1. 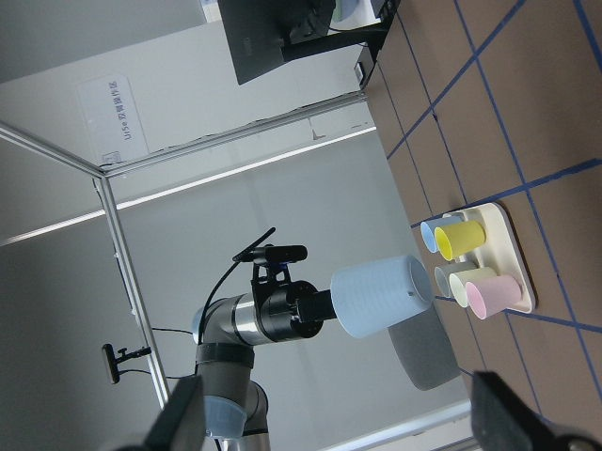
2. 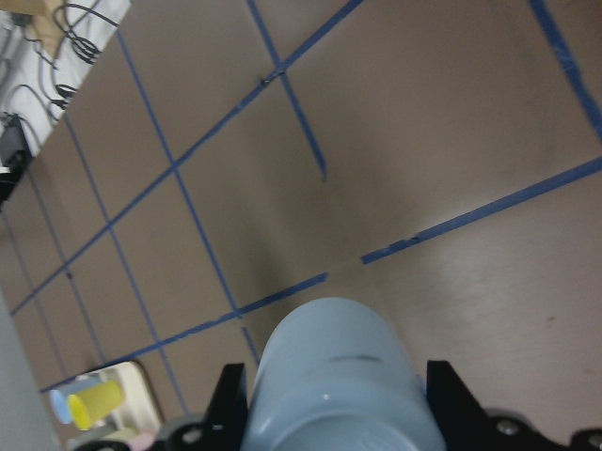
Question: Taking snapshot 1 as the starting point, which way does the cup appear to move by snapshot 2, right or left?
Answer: left

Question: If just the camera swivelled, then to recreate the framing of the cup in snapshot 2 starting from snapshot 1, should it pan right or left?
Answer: right

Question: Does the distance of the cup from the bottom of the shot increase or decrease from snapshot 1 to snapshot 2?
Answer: decrease

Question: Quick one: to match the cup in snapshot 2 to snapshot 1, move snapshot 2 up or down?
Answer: up

